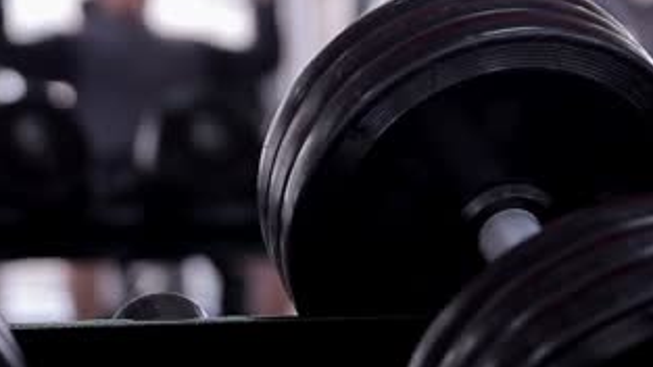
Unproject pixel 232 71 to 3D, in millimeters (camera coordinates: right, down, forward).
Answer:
(-295, -352, 4098)

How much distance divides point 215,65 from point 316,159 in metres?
3.25

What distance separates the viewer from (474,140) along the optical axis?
2.92 feet

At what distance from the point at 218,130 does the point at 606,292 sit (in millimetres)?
2672

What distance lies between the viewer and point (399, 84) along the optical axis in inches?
33.7

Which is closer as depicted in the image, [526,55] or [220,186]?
[526,55]

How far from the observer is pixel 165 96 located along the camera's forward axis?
3.92 m

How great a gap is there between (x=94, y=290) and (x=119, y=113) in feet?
1.87

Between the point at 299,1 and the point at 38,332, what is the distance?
18.5ft

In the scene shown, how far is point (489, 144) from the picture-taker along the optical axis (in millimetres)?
892

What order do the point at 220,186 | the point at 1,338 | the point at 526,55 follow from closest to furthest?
1. the point at 1,338
2. the point at 526,55
3. the point at 220,186

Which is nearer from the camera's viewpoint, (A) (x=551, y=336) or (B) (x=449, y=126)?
(A) (x=551, y=336)

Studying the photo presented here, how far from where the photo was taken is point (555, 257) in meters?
0.63

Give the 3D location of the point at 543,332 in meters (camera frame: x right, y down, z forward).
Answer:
(0.10, 0.07, 0.60)

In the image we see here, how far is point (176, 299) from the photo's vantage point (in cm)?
91

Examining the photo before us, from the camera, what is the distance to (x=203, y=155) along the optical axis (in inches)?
125

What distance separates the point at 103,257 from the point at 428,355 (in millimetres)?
2340

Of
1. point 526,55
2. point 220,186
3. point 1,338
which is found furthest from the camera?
point 220,186

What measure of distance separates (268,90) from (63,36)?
150 centimetres

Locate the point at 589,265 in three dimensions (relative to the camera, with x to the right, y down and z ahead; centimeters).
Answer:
(12, 4, 62)

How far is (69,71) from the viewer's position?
388cm

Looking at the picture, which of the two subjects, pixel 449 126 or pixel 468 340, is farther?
pixel 449 126

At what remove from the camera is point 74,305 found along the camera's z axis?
4.01 metres
